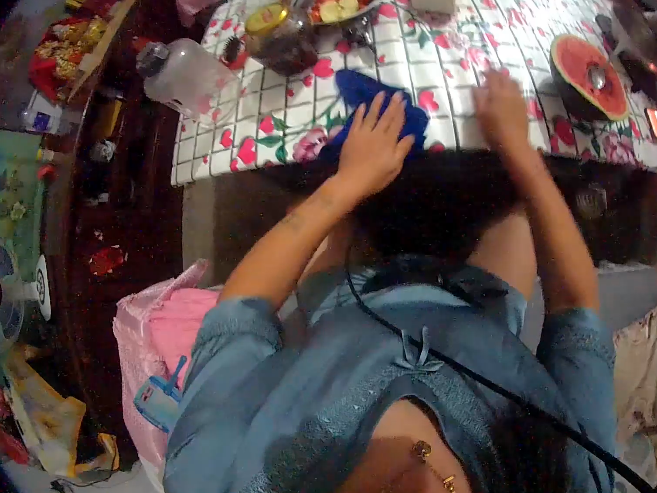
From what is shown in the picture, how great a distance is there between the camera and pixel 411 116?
379mm

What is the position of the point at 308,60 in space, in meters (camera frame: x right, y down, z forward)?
(-0.047, -0.372, 0.442)

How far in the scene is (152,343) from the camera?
0.612 metres

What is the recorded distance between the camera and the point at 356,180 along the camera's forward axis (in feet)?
1.211

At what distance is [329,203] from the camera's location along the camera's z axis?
1.176 ft

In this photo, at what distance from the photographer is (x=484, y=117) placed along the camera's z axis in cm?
30.9

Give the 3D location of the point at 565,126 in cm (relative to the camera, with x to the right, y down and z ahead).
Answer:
(41.2, -21.3, 29.5)

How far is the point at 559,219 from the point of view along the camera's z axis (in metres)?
0.246

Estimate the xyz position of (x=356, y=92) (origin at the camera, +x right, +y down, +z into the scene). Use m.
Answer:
(0.045, -0.269, 0.412)

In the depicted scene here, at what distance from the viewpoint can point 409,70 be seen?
38.9 cm

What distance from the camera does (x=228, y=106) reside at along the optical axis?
0.499 m

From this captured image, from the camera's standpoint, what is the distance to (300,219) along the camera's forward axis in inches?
13.83
